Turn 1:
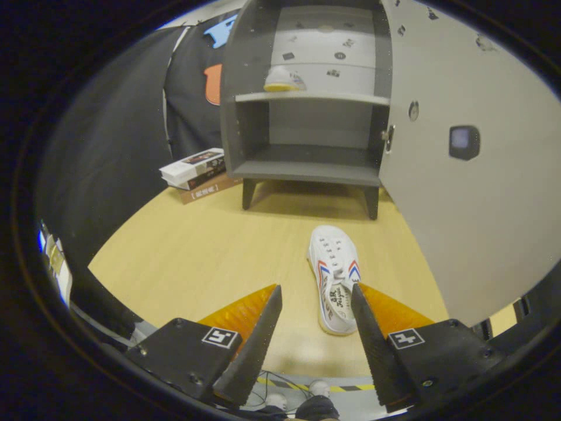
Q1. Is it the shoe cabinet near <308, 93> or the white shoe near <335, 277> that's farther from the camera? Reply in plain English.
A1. It's the shoe cabinet.

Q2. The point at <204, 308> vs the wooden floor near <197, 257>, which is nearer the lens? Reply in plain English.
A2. The point at <204, 308>, by the look of it.

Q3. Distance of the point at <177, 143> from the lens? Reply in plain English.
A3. Maybe 91.4cm.

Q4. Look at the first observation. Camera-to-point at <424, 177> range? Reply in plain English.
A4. About 17.6cm from the camera.

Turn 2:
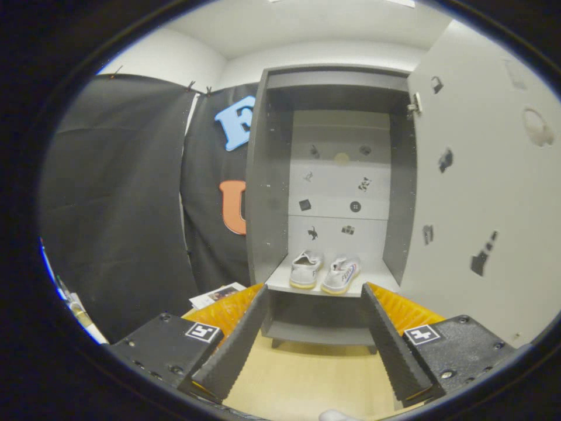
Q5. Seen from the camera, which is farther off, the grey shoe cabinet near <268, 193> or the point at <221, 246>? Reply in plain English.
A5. The point at <221, 246> is deeper.

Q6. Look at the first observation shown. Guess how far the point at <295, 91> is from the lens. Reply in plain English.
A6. Roughly 32.7cm.

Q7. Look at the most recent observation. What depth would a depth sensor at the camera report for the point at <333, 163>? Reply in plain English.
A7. 61.0cm.

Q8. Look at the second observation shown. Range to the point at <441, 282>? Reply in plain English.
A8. Estimated at 20.3cm.

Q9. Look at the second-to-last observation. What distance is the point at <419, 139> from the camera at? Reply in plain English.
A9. 17.6cm.

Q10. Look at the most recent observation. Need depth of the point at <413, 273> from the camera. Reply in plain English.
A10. 32.7cm from the camera.

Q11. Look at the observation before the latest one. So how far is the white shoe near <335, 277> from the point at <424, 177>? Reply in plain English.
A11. Best guess: 19.0cm.

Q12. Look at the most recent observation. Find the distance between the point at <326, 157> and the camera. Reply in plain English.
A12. About 61.5cm from the camera.

